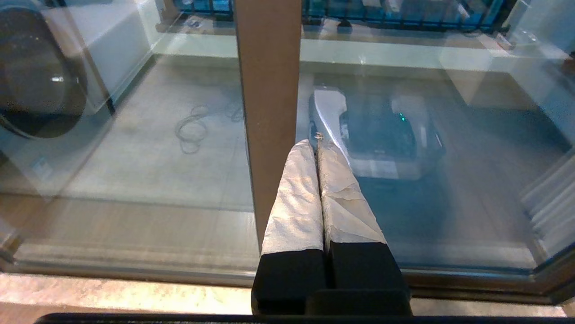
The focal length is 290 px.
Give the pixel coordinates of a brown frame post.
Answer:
(270, 89)

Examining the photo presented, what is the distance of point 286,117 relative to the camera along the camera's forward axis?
0.235 m

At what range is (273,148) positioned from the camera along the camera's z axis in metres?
0.262

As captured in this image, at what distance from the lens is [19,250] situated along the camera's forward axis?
0.560 metres
